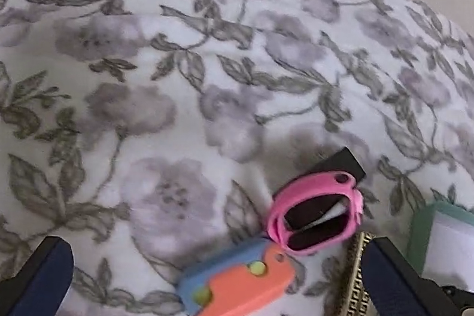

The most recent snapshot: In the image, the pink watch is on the right.
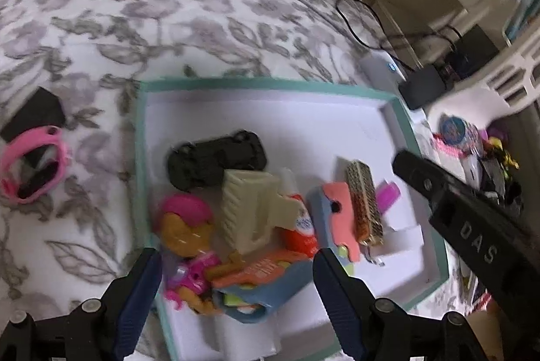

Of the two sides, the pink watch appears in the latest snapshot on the left.
